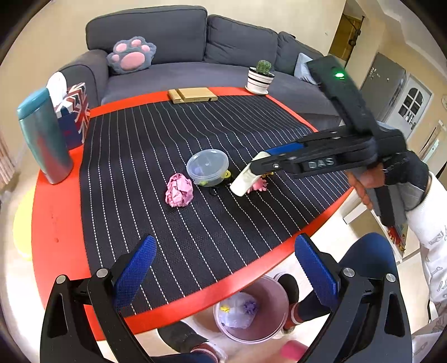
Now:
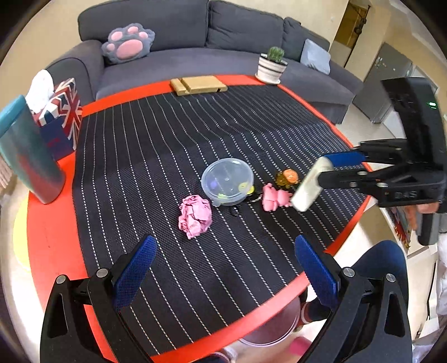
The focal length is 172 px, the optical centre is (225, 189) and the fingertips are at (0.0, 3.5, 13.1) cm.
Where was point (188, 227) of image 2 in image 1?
[172, 197]
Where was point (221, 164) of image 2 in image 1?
[203, 153]
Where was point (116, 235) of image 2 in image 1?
[113, 209]
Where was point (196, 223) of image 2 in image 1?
[178, 193]
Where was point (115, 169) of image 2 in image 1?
[117, 158]
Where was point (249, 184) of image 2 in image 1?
[225, 168]
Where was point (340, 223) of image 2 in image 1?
[316, 210]
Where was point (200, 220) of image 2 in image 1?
[181, 191]
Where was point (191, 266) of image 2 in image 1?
[173, 233]
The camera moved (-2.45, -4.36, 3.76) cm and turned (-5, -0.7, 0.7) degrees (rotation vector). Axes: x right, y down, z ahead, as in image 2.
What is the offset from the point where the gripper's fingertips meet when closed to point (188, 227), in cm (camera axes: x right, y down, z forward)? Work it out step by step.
In image 1: (172, 197)
Lens distortion: small
With the camera's turn undone = (172, 197) rotated by (5, 0.7, -0.7) degrees = (174, 183)
Shift in y = 183 - 227 = -44 px
Pixels from centre = 183 - 189 = -6 px
Depth = (focal length × move down - pixels from centre × move ahead) / shift = (172 × (-4.36) - (-6) × 3.76) / (-44) = (-749.92 - (-22.56)) / (-44) = -727.36 / (-44) = 16.5 cm
Right of the camera ≈ -3.7 cm
Down from the camera ≈ 3.8 cm
Offset = (right, down, depth) - fingertips = (-3.7, 3.8, 16.5) - (0.0, 3.5, 13.1) = (-3.7, 0.3, 3.4) cm
Is that point where the fingertips would close? no
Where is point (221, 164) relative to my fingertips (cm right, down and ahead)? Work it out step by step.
In image 1: (203, 153)
Lens distortion: small
With the camera's turn undone = (203, 153) rotated by (5, 0.7, -0.7) degrees = (204, 137)
Shift in y = 137 - 164 = -27 px
Pixels from centre = 137 - 189 = -52 px
Depth = (focal length × move down - pixels from centre × move ahead) / shift = (172 × (-4.36) - (-52) × 3.76) / (-27) = (-749.92 - (-195.52)) / (-27) = -554.4 / (-27) = 20.5 cm
Right of the camera = (x - centre x) × depth / focal length = (221 - 225) × 20.5 / 172 = -0.5 cm
Down from the camera = (y - centre y) × depth / focal length = (164 - 189) × 20.5 / 172 = -3.0 cm
Offset = (right, down, depth) - fingertips = (-0.5, -3.0, 20.5) - (0.0, 3.5, 13.1) = (-0.5, -6.5, 7.4) cm
Is that point where the fingertips would close? no
